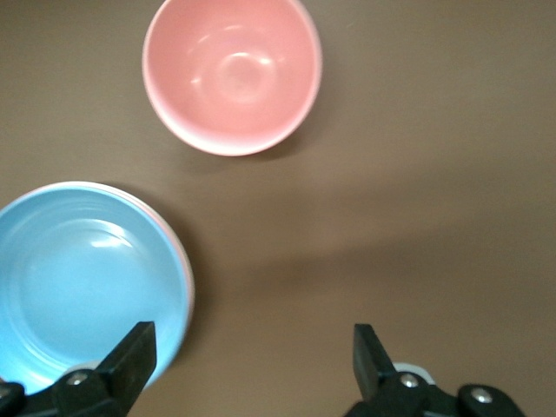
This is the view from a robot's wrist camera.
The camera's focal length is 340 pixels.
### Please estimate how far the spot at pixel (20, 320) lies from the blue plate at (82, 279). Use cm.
about 7.2 cm

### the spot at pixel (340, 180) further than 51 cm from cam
no

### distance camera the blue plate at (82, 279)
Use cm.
about 32.6 cm

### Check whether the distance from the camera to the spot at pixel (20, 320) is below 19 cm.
no

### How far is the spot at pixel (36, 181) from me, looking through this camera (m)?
about 0.323 m

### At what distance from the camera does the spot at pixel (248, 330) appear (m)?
about 0.342 m

